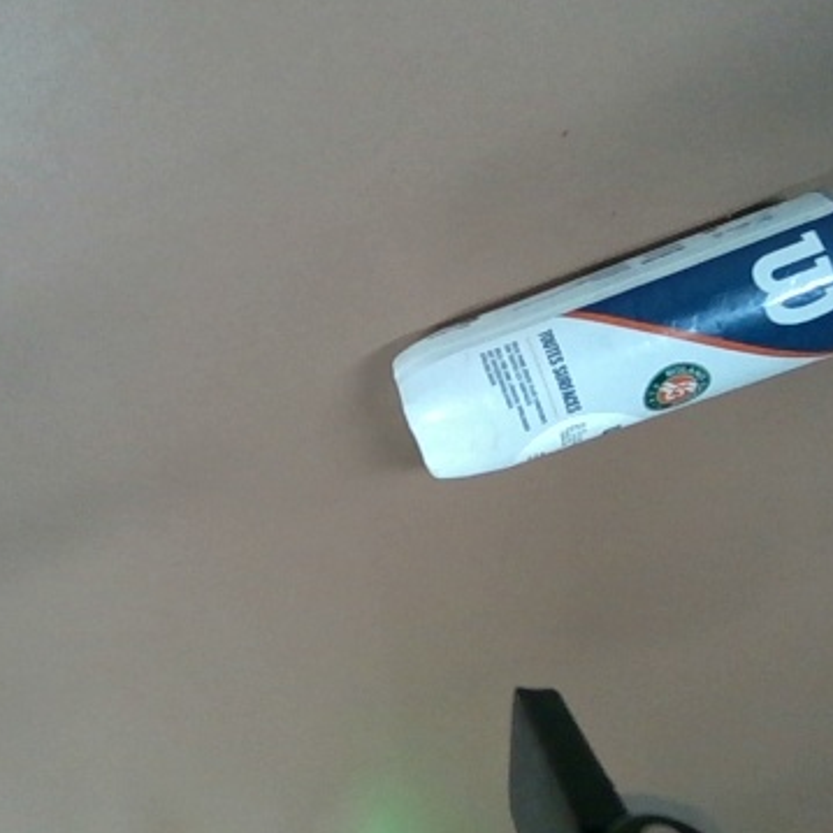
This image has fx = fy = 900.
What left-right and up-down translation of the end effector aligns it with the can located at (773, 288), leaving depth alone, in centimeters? 21.0 cm to the right / 8.9 cm up
